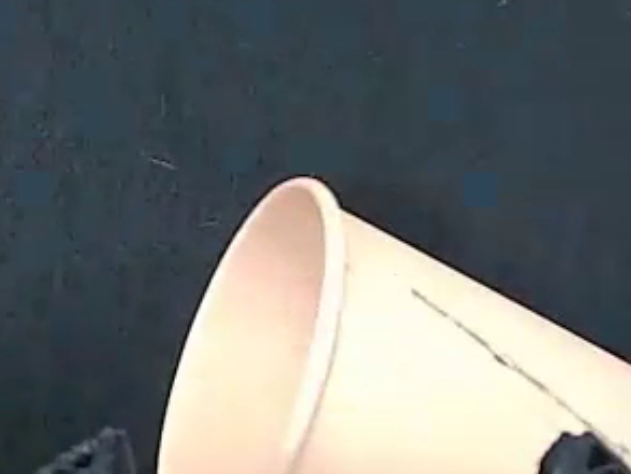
**Question:** I'd like to know which is nearer the camera: the surface at (x=188, y=363) or the surface at (x=610, y=281).
**Answer:** The surface at (x=188, y=363).

**Question:** So how far away from us is the surface at (x=29, y=18) in this picture?
**Answer:** About 22.8cm.

**Question:** Please tell me the depth of the surface at (x=136, y=93) as seen from the camera.
**Answer:** About 22.9cm.

**Question:** How far away from the viewer does the surface at (x=151, y=317) sit?
**Answer:** About 21.6cm.

**Question:** The surface at (x=543, y=82) vs the surface at (x=18, y=199), which is nearer the lens?
**Answer:** The surface at (x=18, y=199).

